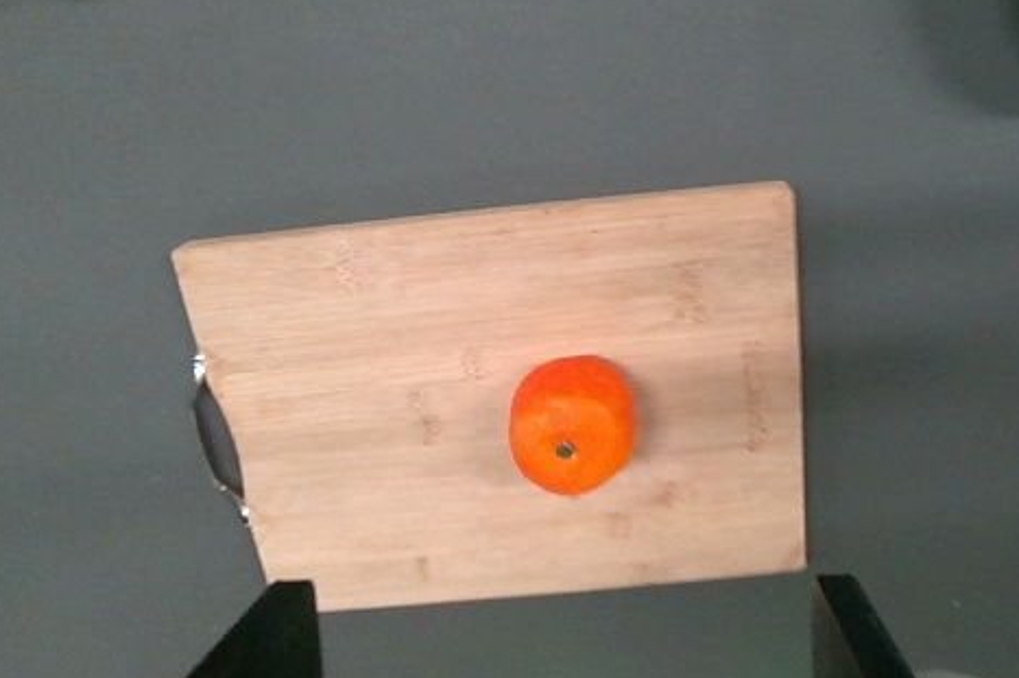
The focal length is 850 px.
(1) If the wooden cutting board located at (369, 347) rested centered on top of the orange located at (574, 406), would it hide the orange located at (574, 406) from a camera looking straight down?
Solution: yes
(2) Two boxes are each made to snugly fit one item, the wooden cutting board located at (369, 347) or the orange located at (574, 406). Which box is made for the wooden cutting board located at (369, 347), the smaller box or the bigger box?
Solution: the bigger box
